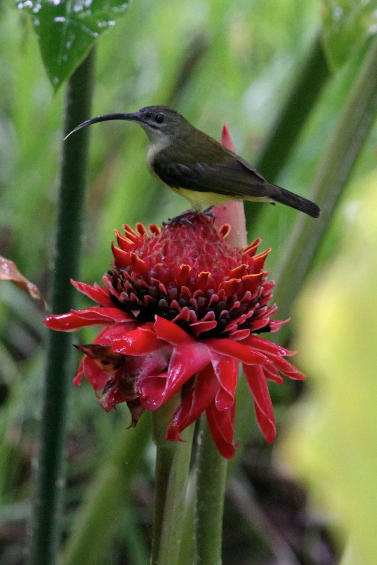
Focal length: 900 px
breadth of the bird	5cm.
